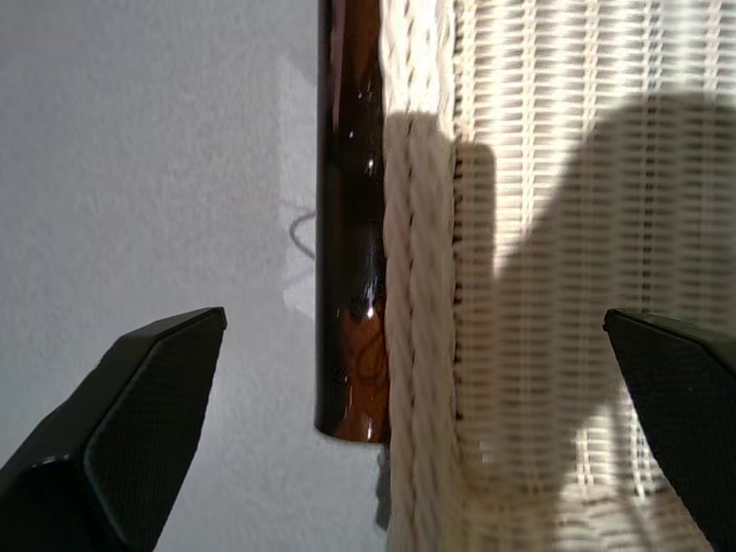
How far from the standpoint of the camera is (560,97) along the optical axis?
181 millimetres

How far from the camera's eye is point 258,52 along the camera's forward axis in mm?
534

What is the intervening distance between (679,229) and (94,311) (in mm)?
613

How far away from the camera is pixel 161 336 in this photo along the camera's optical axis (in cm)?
8.6

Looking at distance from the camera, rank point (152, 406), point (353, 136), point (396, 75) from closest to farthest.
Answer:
point (152, 406) < point (396, 75) < point (353, 136)

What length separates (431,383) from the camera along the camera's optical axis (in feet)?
0.450

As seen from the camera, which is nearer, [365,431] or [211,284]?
[365,431]

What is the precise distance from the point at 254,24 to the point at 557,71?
0.461 meters

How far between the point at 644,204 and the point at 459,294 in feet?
0.279

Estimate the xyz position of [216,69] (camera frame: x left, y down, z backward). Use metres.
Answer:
(0.177, -0.252, -0.539)

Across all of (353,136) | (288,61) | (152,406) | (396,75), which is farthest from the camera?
(288,61)

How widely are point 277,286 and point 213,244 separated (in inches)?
3.74

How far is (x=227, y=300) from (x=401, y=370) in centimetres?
46.8

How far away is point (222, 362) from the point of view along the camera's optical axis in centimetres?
57.3

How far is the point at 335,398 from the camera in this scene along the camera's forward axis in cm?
19.8

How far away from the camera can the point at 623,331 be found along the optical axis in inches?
4.01

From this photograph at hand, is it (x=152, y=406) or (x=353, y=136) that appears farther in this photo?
(x=353, y=136)

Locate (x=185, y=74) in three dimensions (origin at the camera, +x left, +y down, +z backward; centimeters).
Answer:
(21.6, -24.9, -54.3)

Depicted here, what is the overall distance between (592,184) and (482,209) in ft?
0.154

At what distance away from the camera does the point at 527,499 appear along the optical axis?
0.618 feet

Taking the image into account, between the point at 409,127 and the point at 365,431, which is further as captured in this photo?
the point at 365,431

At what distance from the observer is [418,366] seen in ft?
0.447

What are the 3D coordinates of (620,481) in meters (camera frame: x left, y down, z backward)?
(-0.110, 0.087, -0.192)
